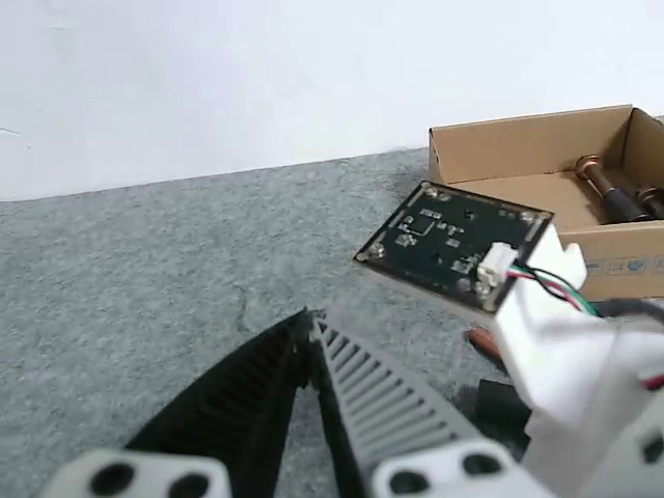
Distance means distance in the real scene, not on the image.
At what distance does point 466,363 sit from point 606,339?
0.136m

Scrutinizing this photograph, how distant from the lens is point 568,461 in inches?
4.32

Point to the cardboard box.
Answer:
[621,259]

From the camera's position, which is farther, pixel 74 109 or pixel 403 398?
pixel 74 109

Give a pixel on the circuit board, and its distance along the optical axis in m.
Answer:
(446, 233), 0.121 m

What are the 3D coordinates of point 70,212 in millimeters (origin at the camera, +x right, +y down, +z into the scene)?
(-259, -37, 465)

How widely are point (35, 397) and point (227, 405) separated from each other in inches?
9.82

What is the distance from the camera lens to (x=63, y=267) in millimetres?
387

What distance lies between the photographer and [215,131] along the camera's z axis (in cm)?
45.8

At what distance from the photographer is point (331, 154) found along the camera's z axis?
0.468 meters

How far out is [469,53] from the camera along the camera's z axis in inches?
16.18

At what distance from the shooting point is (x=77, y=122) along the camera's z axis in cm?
45.6

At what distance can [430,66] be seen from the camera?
41.8cm

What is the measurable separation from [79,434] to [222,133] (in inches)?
11.74

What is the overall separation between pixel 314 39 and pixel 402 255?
342 millimetres

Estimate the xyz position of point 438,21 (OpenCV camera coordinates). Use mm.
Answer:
(90, -192, 396)

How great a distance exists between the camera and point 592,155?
367 millimetres

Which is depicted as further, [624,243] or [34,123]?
[34,123]
